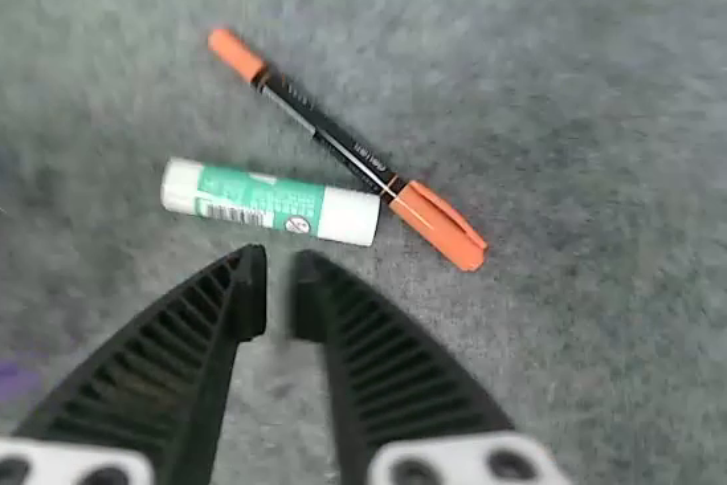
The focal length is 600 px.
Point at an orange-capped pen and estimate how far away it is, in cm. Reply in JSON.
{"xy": [344, 149], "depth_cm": 24.8}
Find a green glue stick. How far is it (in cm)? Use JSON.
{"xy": [269, 203], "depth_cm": 23.3}
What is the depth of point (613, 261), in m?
0.24
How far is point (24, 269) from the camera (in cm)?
24.4
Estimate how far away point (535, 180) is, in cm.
24.7
